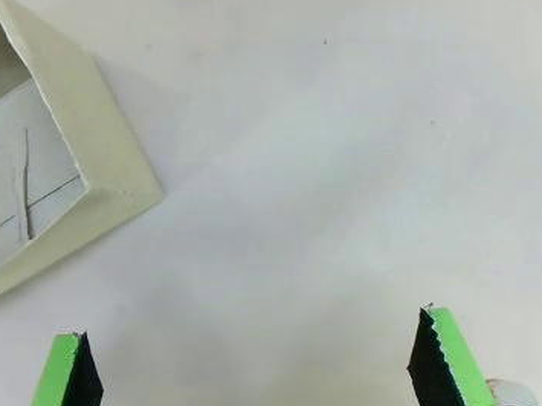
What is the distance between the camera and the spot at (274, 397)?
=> I'd estimate 23.7 centimetres.
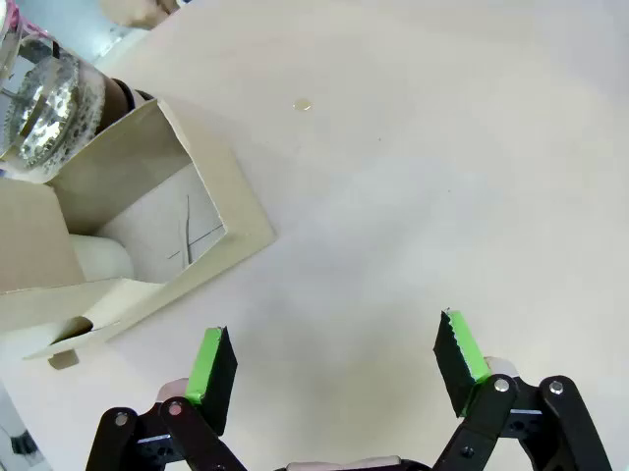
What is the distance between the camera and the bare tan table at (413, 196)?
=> I'd estimate 23.6 centimetres.
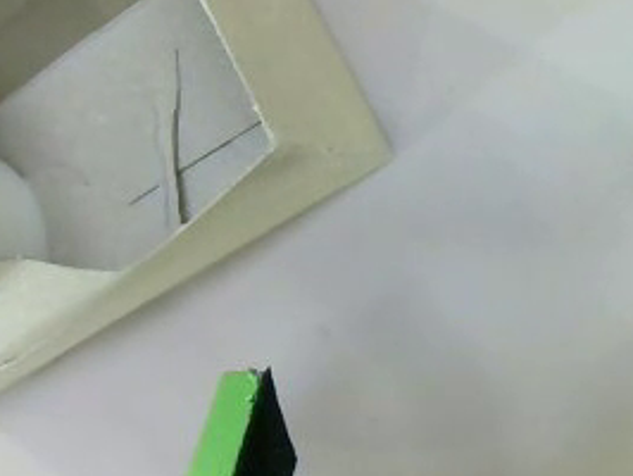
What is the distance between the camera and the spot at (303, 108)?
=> I'd estimate 19.4 centimetres.
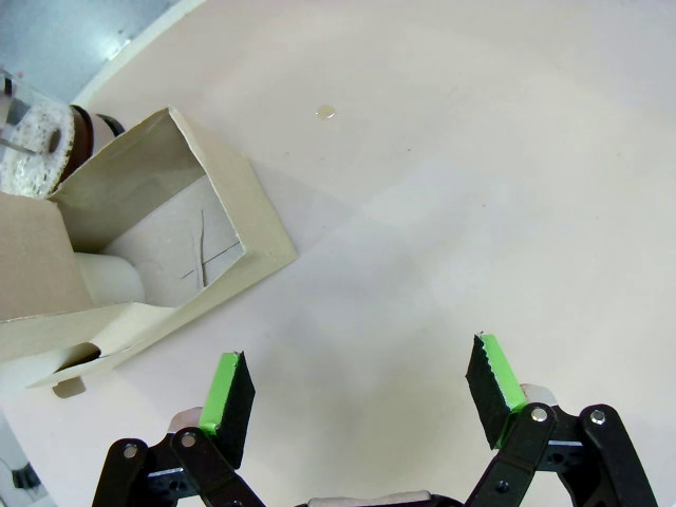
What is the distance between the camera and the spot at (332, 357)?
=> I'd estimate 23.9 centimetres.
